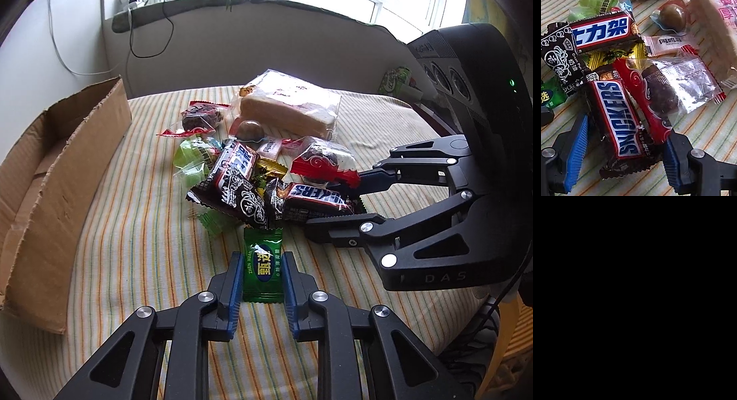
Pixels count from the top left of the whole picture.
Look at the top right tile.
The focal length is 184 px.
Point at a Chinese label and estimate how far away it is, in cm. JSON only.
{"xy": [601, 31], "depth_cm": 14.0}
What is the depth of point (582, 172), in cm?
10.9
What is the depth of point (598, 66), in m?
0.14
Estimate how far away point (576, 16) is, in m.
0.15
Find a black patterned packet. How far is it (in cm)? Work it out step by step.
Location: (560, 59)
Endpoints: (548, 66), (576, 49)
Apparent span = √((576 − 548)² + (66 − 49)²) = 33 px
Real span ≈ 2.4 cm
Depth = focal length × real span / apparent span = 184 × 2.4 / 33 = 13.4 cm
